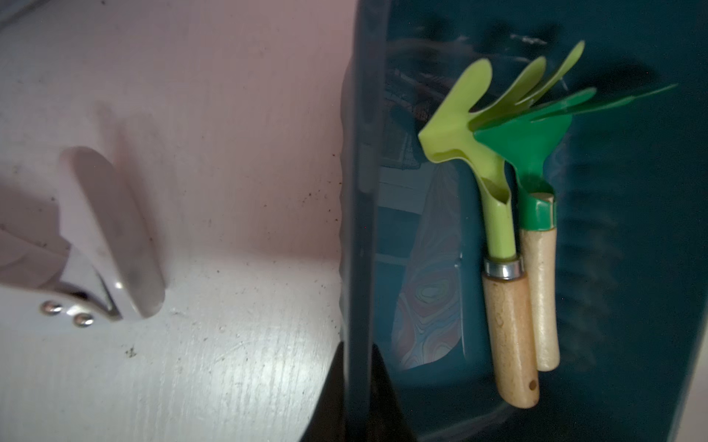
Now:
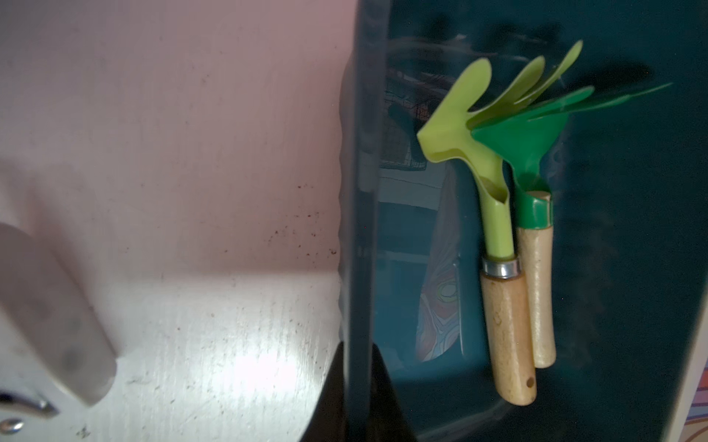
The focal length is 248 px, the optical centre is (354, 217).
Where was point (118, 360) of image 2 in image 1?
[167, 291]
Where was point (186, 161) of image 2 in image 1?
[239, 122]
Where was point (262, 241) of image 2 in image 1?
[296, 202]
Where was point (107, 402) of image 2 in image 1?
[154, 324]
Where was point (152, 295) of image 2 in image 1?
[199, 237]
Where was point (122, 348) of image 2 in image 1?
[170, 281]
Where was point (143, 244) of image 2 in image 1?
[198, 190]
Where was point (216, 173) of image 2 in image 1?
[263, 135]
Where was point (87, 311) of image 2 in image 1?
[148, 242]
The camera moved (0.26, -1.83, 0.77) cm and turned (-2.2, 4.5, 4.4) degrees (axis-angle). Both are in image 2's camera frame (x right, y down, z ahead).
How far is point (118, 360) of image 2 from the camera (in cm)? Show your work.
Match in image 1: (167, 291)
Lens distortion: small, but non-square pixels can throw off triangulation
Depth by eye ≈ 9.4 cm
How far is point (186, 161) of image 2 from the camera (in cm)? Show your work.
Match in image 1: (239, 122)
Lens distortion: small
Corrected for the turn = (239, 122) rotated by (2.2, -4.5, -4.4) degrees = (204, 117)
Shift in y = 117 - 161 = -44 px
Pixels from centre = 117 - 217 = -100 px
Depth = (focal length * move down - pixels from centre * move ahead) / shift = (248 * (-1.83) - (-100) * 0.77) / (-44) = (-453.84 - (-77)) / (-44) = -376.84 / (-44) = 8.6 cm
